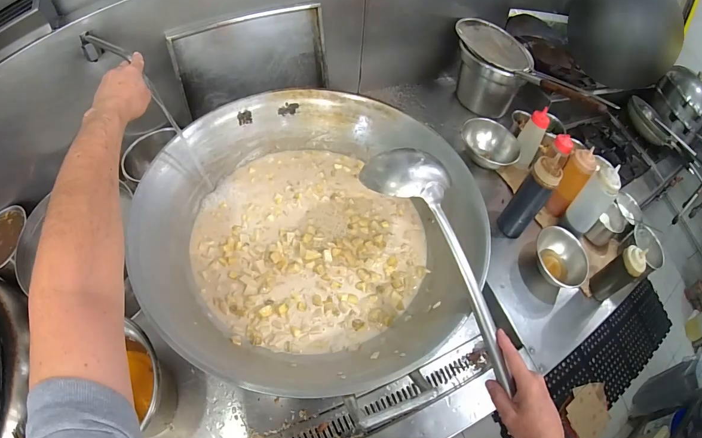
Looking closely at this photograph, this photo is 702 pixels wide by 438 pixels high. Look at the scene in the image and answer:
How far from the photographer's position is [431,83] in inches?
44.15

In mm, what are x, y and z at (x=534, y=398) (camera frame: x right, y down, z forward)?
(229, 201, 360)

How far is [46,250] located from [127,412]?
0.444 ft

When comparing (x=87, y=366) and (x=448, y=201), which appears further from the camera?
(x=448, y=201)

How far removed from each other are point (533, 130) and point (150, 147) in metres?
0.942

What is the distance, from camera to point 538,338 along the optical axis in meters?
0.664

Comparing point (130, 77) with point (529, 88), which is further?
point (529, 88)

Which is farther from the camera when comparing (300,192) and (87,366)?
(300,192)

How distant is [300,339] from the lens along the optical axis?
1.668 feet

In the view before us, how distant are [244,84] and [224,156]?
0.245 metres

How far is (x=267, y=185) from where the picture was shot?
26.02 inches

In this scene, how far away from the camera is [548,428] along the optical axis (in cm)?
34.0

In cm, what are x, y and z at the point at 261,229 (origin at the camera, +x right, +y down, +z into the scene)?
(-15.0, 1.7, 60.4)

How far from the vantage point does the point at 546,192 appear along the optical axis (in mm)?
701

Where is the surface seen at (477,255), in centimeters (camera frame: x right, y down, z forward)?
(18.9, 4.9, 52.1)

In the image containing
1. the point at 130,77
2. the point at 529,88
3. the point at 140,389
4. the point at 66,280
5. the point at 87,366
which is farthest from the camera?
the point at 529,88

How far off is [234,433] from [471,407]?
1.455ft

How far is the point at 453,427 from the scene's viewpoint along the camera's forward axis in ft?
1.828

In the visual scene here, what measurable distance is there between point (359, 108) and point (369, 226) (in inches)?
9.26

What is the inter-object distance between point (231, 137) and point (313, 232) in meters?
0.244

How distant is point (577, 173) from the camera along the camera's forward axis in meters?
0.768

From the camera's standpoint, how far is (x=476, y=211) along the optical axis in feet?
1.832

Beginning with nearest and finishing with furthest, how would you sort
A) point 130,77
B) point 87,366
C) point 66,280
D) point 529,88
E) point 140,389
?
point 87,366, point 66,280, point 130,77, point 140,389, point 529,88
